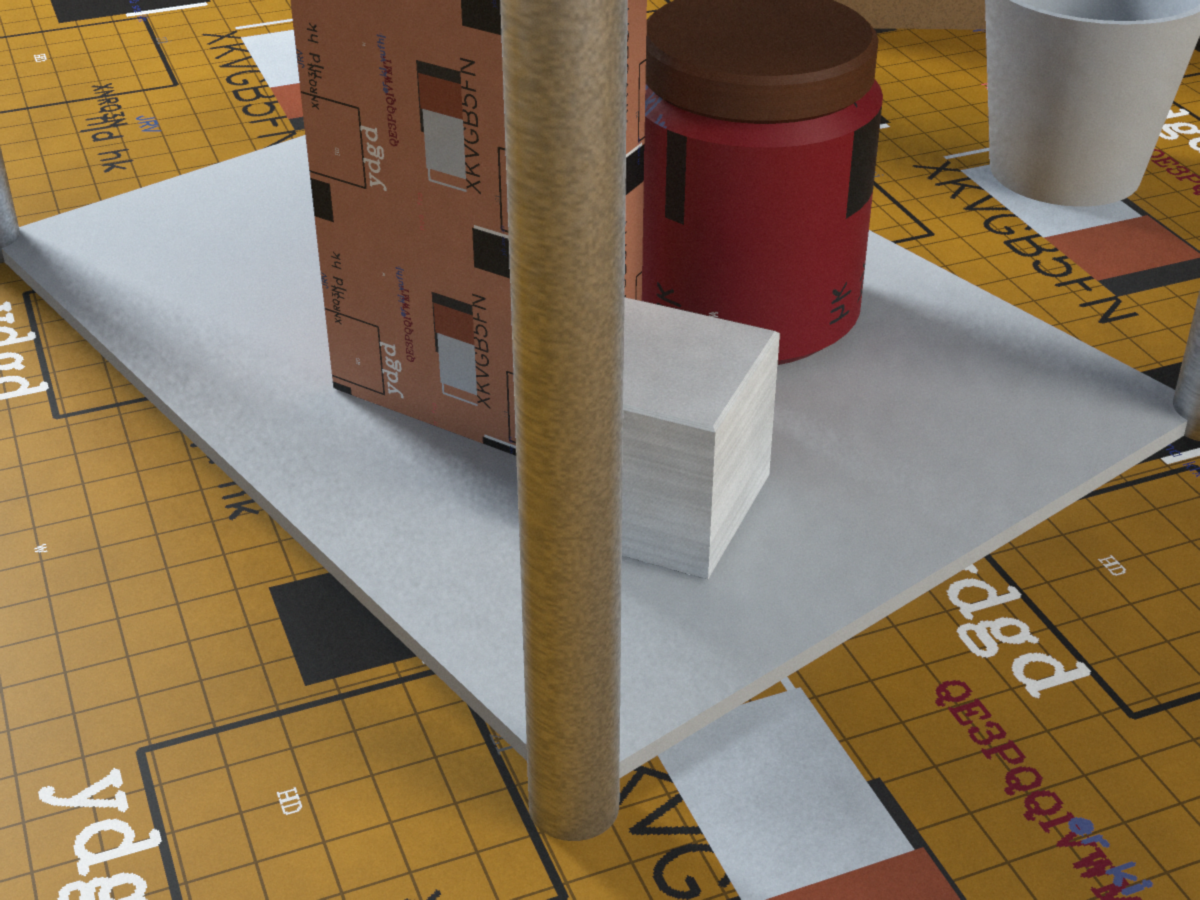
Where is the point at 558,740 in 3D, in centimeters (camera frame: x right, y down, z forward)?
(-0.9, 6.5, 38.1)

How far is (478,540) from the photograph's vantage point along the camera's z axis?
48.0cm

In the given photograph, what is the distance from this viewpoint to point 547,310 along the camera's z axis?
31.5 cm

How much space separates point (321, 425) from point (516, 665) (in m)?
0.124

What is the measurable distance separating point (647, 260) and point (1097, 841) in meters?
0.231

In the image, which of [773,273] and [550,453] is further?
[773,273]

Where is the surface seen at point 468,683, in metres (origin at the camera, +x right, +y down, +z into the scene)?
(-0.033, 0.059, 0.434)

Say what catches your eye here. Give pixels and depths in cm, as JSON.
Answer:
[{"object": "jar", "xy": [760, 164], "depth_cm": 50.2}]

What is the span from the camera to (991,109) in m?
0.655

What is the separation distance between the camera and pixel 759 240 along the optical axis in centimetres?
51.7

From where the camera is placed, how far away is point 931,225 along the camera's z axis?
25.14 inches

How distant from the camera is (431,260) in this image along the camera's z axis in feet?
1.599

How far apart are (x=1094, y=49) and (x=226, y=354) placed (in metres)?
0.319

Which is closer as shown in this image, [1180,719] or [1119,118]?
[1180,719]

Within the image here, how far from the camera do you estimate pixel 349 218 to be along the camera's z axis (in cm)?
49.6

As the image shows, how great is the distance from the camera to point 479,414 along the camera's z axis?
0.510 m

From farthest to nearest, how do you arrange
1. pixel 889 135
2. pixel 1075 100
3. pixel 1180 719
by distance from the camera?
pixel 889 135 → pixel 1075 100 → pixel 1180 719

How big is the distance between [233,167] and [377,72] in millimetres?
219
